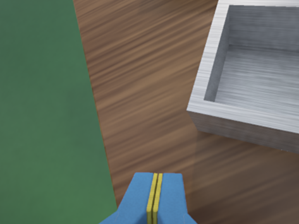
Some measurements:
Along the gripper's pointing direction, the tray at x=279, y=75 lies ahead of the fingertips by 43 millimetres.
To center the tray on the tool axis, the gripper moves 73 millimetres right and 49 millimetres up.
